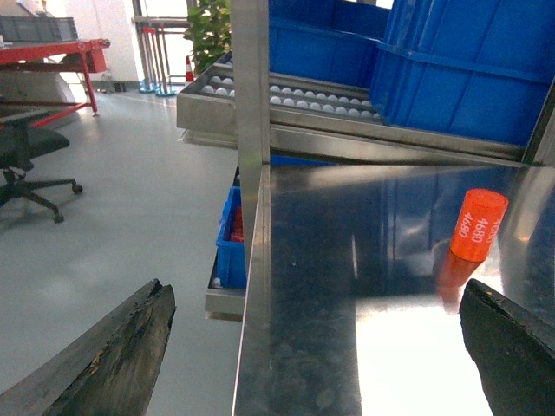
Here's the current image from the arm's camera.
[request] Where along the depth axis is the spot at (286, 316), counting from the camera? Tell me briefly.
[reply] 14.3 in or so.
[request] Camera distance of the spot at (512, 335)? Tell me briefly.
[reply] Somewhere near 3.1 in.
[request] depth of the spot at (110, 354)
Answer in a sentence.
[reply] Its depth is about 2.8 in.
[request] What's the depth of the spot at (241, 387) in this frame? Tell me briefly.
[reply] Around 11.5 in.
